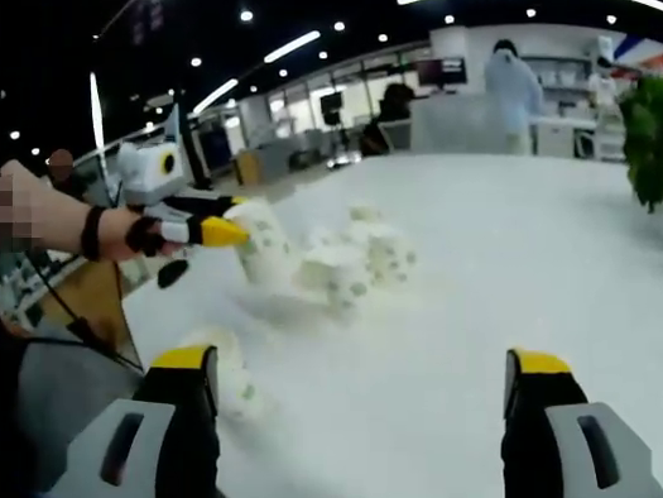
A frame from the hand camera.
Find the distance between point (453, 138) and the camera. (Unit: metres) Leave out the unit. 0.993
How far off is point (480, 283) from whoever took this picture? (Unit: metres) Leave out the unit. 0.311
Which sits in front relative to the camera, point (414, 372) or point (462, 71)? point (414, 372)
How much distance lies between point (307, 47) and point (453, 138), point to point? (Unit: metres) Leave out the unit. 5.141
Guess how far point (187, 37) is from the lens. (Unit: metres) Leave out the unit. 2.537
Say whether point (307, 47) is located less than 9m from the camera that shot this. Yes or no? Yes.
